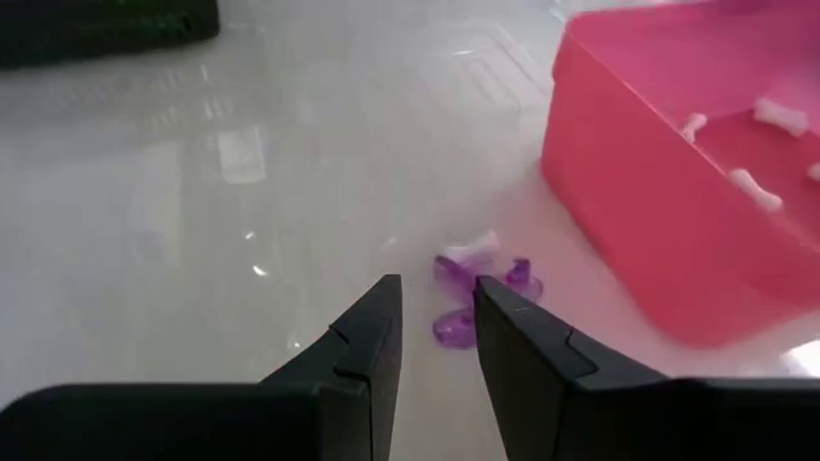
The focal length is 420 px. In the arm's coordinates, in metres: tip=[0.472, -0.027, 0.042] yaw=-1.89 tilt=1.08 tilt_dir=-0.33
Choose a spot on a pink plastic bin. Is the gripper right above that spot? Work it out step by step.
Pink plastic bin: pixel (713, 260)
Going straight down, the gripper lands at: (435, 366)
Offset right in the image: about 0.075 m
Offset up in the image: about 0.012 m
Image right, in the arm's axes = (cos(yaw), sin(yaw)) = (cos(-1.89), sin(-1.89)) = (-0.314, -0.949)
Image up, in the arm's axes = (-sin(yaw), cos(yaw)) = (0.949, -0.314)
Move = offset right * image right + offset up * image up = 0.075 * (-0.314, -0.949) + 0.012 * (0.949, -0.314) = (-0.012, -0.075) m
New position = tip + move = (0.472, -0.027) + (-0.012, -0.075) = (0.460, -0.102) m
Distance to move = sqrt((-0.012)^2 + (-0.075)^2) = 0.076 m
Lined up (within 0.02 m)? 0.076 >= 0.02, so no
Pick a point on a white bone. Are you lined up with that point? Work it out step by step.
White bone: pixel (773, 114)
Going straight down, the gripper lands at: (435, 366)
Offset right in the image: about 0.193 m
Offset up in the image: about 0.141 m
Image right, in the arm's axes = (cos(yaw), sin(yaw)) = (cos(-1.89), sin(-1.89)) = (-0.314, -0.949)
Image up, in the arm's axes = (-sin(yaw), cos(yaw)) = (0.949, -0.314)
Move = offset right * image right + offset up * image up = 0.193 * (-0.314, -0.949) + 0.141 * (0.949, -0.314) = (0.073, -0.227) m
New position = tip + move = (0.472, -0.027) + (0.073, -0.227) = (0.545, -0.254) m
Distance to move = sqrt(0.073^2 + (-0.227)^2) = 0.238 m
Lined up (within 0.02 m)? 0.238 >= 0.02, so no
